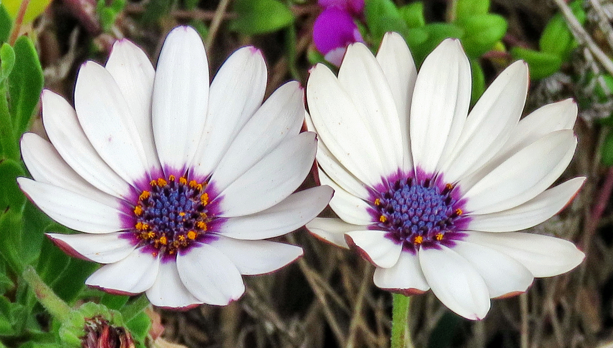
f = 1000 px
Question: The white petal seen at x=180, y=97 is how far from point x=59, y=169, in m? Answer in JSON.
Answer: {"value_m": 0.026}

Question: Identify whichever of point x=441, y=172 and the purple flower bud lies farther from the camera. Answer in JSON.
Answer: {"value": "purple flower bud"}

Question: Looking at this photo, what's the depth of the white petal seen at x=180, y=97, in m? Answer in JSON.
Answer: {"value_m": 0.185}

